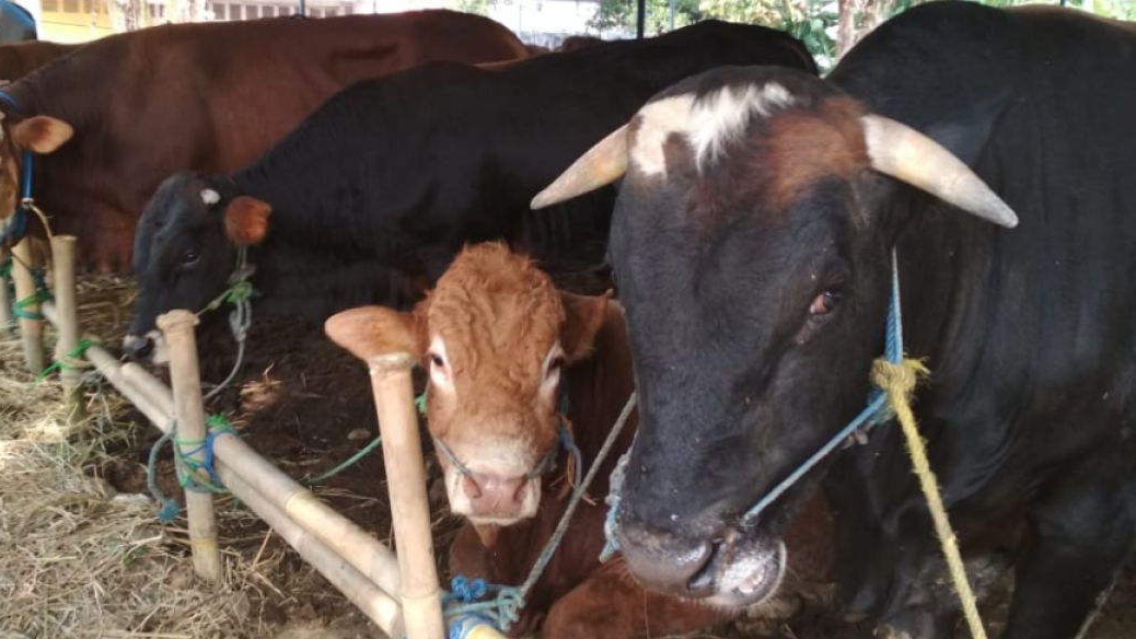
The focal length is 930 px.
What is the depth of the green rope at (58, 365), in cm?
437.9
